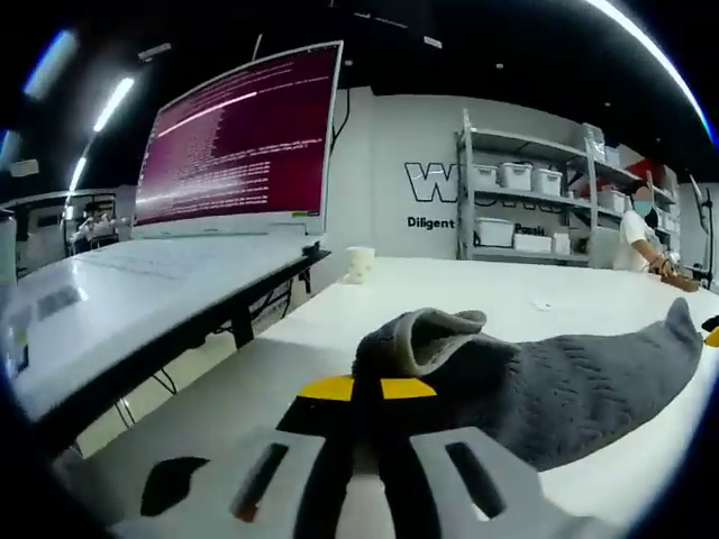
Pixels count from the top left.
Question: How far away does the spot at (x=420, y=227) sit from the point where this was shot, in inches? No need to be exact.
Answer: 101 in

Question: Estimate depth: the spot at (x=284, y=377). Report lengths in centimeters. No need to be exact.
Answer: 21 cm

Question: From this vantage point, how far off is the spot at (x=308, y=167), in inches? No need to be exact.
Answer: 8 in

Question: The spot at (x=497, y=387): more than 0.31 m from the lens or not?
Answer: No

